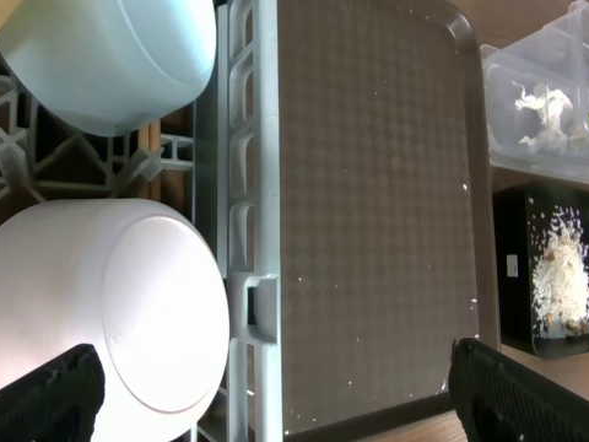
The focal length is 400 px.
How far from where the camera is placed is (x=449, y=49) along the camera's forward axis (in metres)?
0.438

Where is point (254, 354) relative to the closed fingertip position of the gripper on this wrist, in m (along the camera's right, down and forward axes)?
(-0.013, 0.030, 0.096)

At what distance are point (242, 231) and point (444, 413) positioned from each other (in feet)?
0.946

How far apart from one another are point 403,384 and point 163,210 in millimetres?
283

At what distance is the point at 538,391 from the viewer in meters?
0.070

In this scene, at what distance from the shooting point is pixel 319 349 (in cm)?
31.2

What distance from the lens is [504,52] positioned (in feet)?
1.477

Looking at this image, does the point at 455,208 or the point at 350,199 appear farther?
the point at 455,208

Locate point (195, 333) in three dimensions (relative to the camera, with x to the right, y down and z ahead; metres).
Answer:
(-0.042, 0.048, 0.166)

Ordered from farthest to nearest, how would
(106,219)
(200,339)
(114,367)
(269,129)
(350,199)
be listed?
(350,199)
(269,129)
(200,339)
(106,219)
(114,367)

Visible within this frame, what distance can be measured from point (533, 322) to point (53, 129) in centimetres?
45.4

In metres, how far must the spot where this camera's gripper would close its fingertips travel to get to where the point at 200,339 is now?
0.084

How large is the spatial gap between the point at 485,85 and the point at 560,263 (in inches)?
9.56

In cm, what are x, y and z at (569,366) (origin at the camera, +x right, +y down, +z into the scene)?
(34.5, 18.3, 51.7)

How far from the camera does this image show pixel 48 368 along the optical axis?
7.5cm

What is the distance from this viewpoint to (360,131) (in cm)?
35.7

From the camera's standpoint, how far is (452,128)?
1.402ft

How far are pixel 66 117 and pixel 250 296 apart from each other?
12.0 centimetres

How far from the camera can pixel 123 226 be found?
148 millimetres

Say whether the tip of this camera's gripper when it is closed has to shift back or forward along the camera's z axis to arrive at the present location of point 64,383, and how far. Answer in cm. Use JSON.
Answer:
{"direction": "back", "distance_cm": 1.9}

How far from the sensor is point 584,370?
1.754ft

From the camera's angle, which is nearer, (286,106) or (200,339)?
(200,339)

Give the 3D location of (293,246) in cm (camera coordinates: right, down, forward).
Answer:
(-0.1, 1.9, 30.7)

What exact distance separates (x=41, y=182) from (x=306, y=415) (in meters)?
0.242

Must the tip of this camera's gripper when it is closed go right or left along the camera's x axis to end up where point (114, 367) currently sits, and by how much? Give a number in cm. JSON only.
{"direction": "left", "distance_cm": 5.2}

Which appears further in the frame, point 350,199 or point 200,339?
point 350,199

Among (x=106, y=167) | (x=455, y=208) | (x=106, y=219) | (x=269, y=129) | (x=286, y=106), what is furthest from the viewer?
(x=455, y=208)
